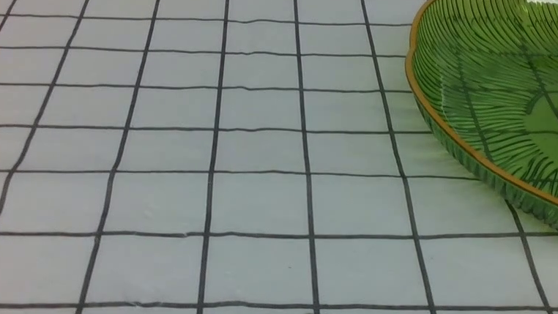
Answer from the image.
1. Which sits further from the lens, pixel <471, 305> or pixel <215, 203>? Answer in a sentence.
As for pixel <215, 203> and pixel <471, 305>, the farther away is pixel <215, 203>.
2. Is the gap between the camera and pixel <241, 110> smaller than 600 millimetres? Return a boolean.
True
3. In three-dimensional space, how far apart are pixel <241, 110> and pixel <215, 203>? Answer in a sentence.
The segment joining pixel <241, 110> and pixel <215, 203> has a length of 75 millimetres.
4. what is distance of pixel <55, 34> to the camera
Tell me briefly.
Measured from the camera, pixel <55, 34> is 431 millimetres away.
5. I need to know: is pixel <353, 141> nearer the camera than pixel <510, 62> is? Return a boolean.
True
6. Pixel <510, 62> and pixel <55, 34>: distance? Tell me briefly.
The straight-line distance between pixel <510, 62> and pixel <55, 34> is 286 millimetres.
